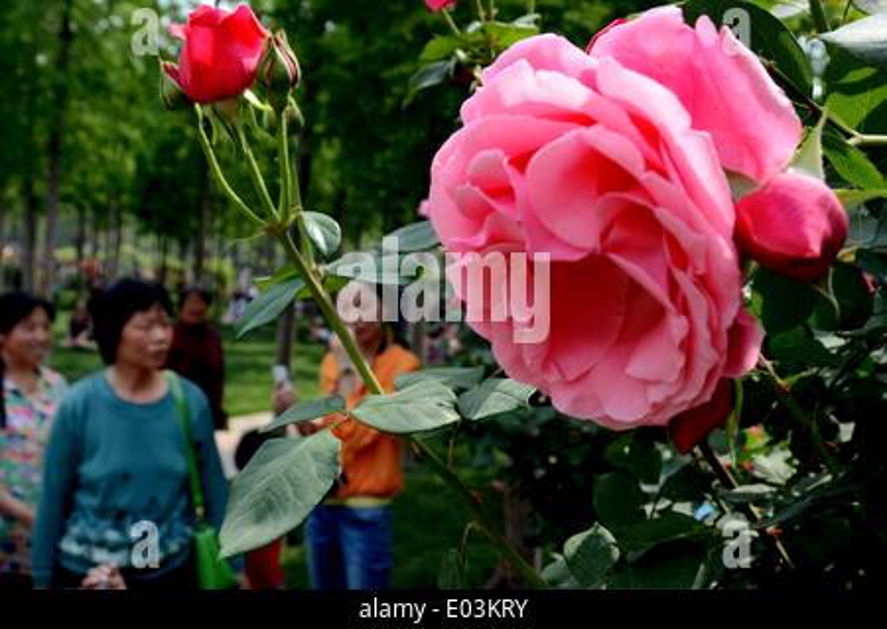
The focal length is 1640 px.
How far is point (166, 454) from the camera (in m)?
4.17
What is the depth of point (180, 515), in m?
4.20
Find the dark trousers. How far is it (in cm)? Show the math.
Pixel: (138, 578)
Edges: (54, 580), (196, 578)
Size in the image = √((196 - 54)² + (580 - 578)²) = 142 px
Physical size ≈ 35.7 cm
Depth = focal length · physical size / size in the image = 1640 · 35.7 / 142 = 412.3 cm
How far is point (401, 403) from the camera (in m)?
2.21
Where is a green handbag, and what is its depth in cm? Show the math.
Pixel: (204, 531)
Edges: (172, 373), (217, 588)
Size in the image = √((217 - 172)² + (588 - 373)²) = 220 px
Physical size ≈ 55.0 cm
Depth = focal length · physical size / size in the image = 1640 · 55.0 / 220 = 410.0 cm
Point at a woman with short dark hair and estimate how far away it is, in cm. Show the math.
Pixel: (125, 458)
Edges: (125, 580), (144, 284)
Size in the image = √((144 - 125)² + (580 - 284)²) = 297 px
Physical size ≈ 74.9 cm
Depth = focal length · physical size / size in the image = 1640 · 74.9 / 297 = 413.6 cm
